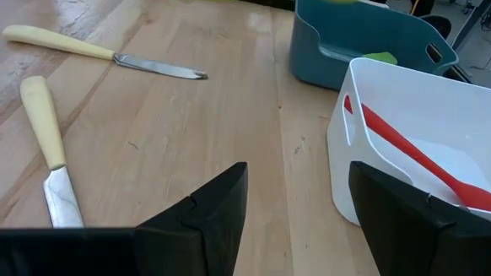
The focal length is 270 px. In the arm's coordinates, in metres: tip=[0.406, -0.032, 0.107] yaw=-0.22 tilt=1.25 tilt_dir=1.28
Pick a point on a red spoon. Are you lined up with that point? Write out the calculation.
Red spoon: pixel (422, 159)
Where the gripper would land, going straight down: below the picture
Error right in the picture ~ 0.157 m
Error up in the picture ~ 0.112 m
Picture right, in the arm's axes = (cos(yaw), sin(yaw)) = (cos(-0.22), sin(-0.22)) = (0.976, -0.218)
Picture up, in the arm's axes = (-sin(yaw), cos(yaw)) = (0.218, 0.976)
Move = error right * picture right + error up * picture up = 0.157 * (0.976, -0.218) + 0.112 * (0.218, 0.976) = (0.178, 0.075) m
New position = tip + move = (0.406, -0.032) + (0.178, 0.075) = (0.584, 0.043) m
Distance to move = sqrt(0.178**2 + 0.075**2) = 0.193 m
Lined up (within 0.02 m)? 0.193 >= 0.02, so no
